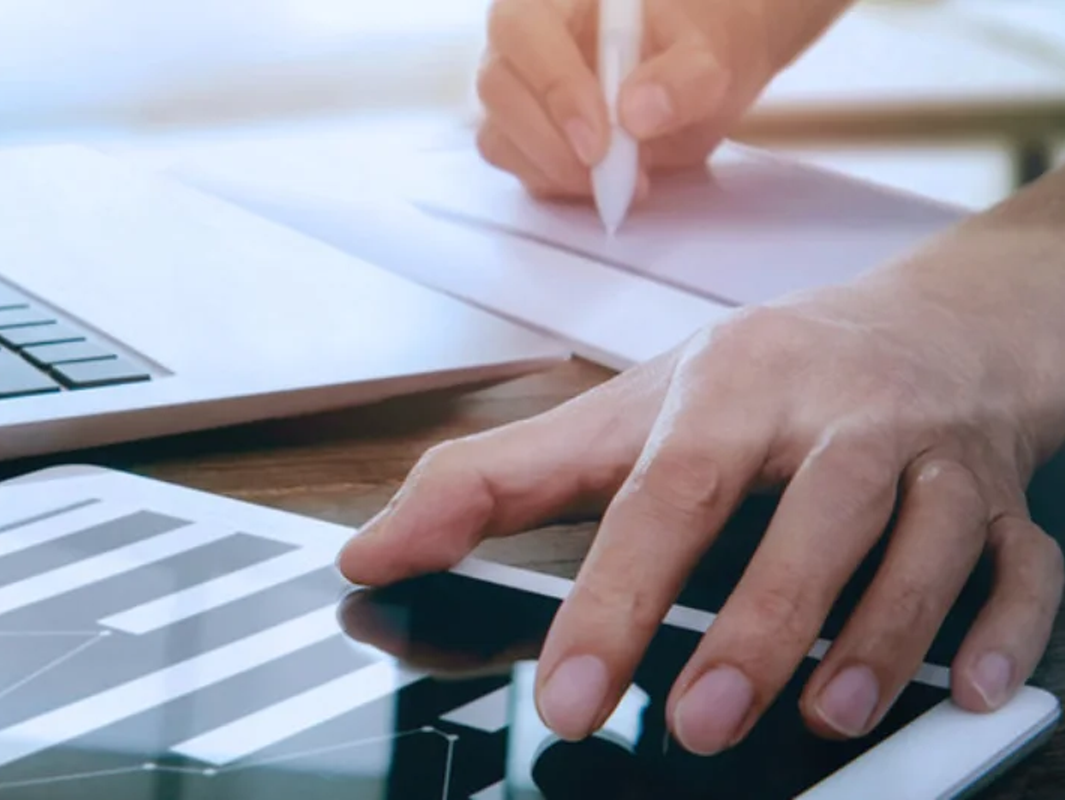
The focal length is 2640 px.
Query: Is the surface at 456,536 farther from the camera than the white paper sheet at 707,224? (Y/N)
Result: N
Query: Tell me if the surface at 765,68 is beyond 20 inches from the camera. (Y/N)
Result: Y
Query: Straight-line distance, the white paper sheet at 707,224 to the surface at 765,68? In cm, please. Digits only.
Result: 13.4
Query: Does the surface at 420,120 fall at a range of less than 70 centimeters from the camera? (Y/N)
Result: N
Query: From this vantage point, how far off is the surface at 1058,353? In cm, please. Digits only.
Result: 71.6
